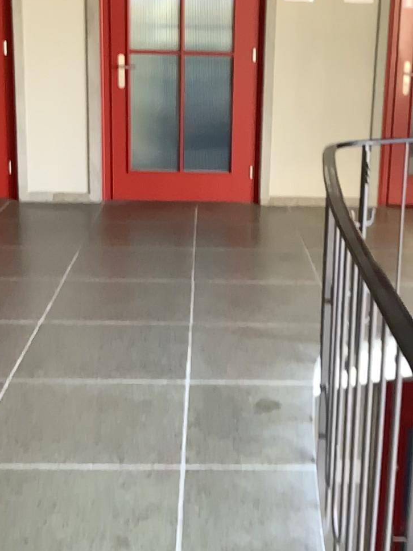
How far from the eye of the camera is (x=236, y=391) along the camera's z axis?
354cm

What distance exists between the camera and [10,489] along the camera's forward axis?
282cm

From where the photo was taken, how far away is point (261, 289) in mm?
4735

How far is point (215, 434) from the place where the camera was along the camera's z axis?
10.5 feet

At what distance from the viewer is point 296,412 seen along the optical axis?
335 cm

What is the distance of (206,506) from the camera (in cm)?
273

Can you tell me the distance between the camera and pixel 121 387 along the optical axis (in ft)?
11.7
